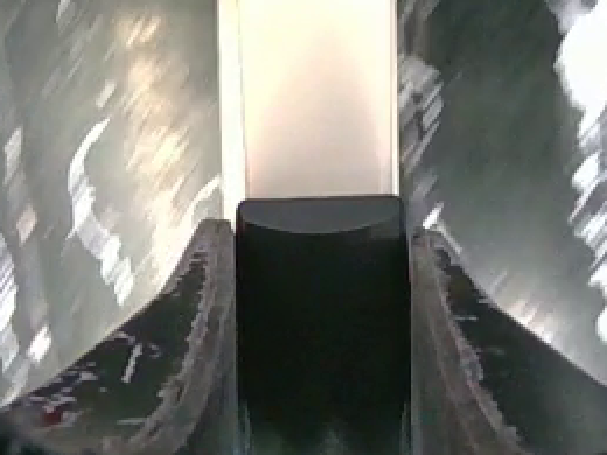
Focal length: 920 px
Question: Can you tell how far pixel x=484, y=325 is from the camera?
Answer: It's about 10.1 centimetres away.

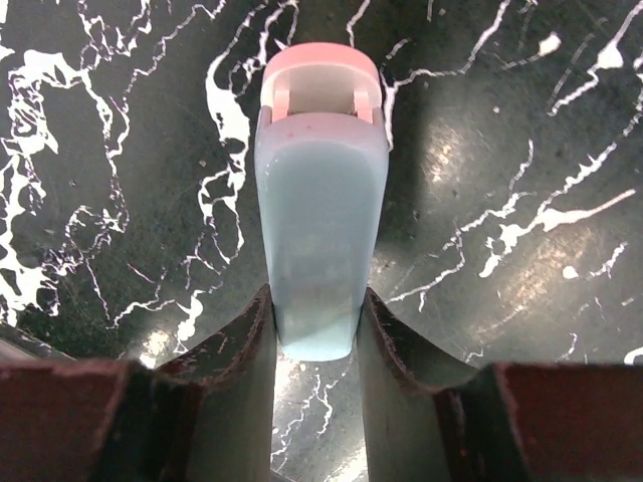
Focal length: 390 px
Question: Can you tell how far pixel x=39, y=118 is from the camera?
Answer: It's about 17.5 centimetres away.

